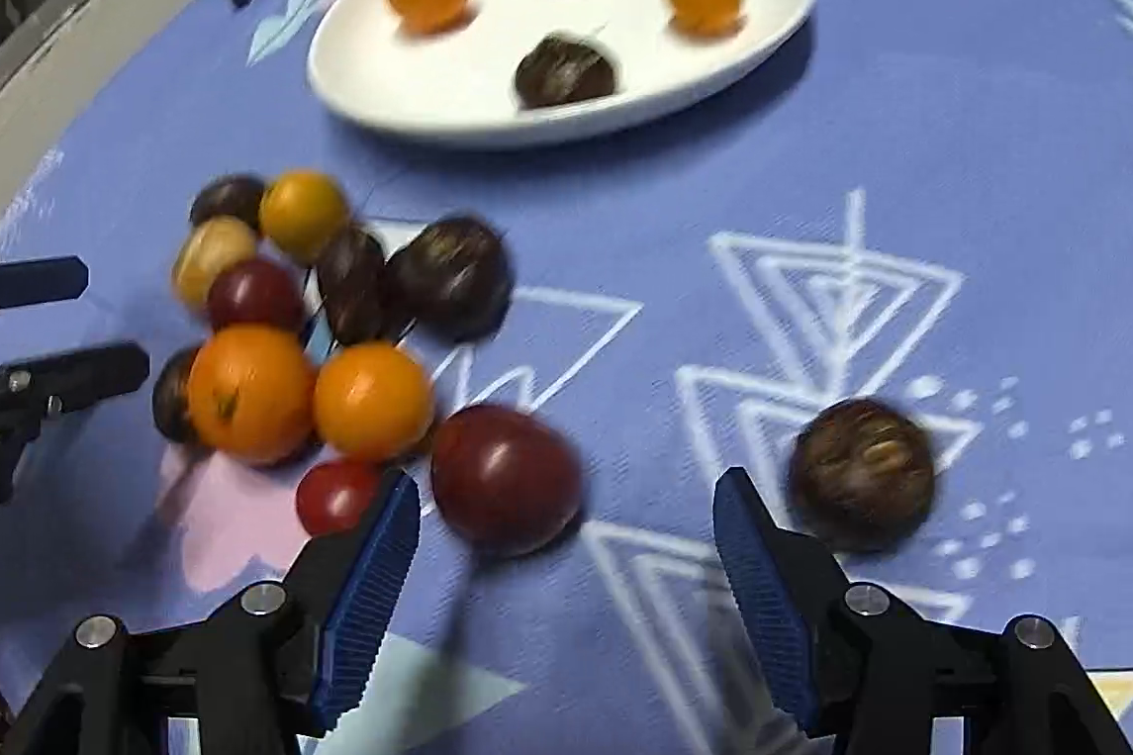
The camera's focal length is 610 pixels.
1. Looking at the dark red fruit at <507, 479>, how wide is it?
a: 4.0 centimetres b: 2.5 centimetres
a
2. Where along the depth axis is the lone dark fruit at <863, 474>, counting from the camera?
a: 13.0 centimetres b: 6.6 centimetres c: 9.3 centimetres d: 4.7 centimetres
a
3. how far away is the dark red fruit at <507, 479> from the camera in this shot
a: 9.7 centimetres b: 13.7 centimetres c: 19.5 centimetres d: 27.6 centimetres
b
